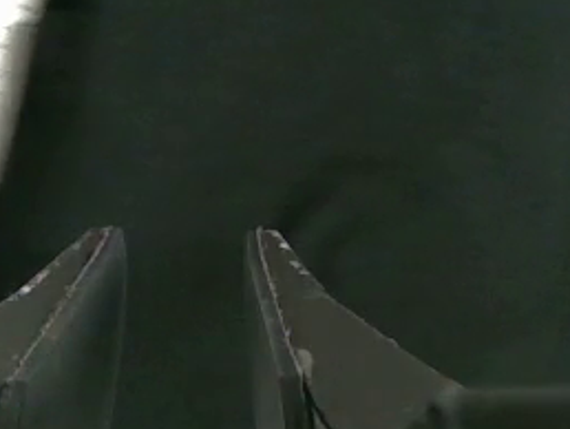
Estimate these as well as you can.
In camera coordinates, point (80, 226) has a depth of 17.7 centimetres.
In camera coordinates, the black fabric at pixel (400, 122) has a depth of 20.9 centimetres.
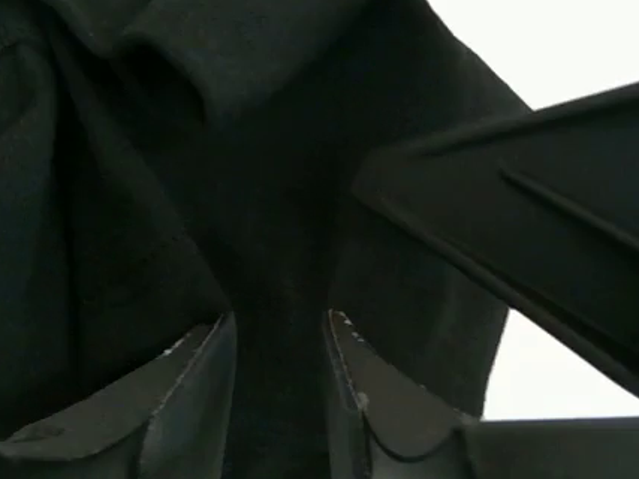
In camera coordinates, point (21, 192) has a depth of 12.3 centimetres.
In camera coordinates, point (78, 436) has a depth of 6.9 centimetres.
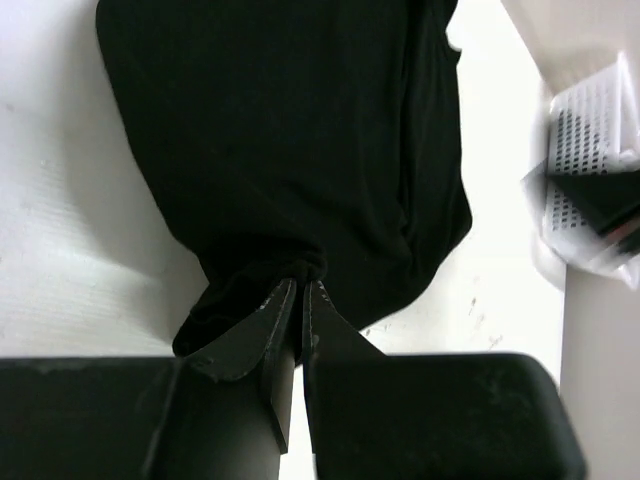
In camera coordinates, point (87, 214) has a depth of 18.7 centimetres.
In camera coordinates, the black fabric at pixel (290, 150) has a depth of 26.8 centimetres.
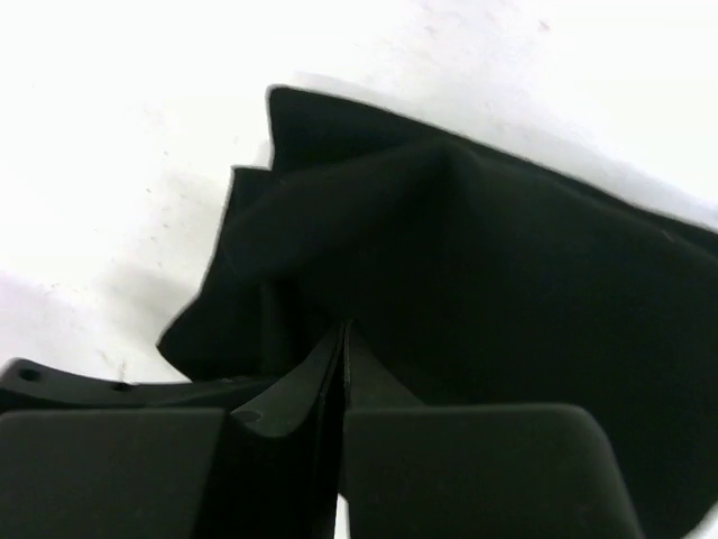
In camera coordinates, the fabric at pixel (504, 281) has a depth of 14.0 centimetres.
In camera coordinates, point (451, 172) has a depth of 13.4 centimetres.
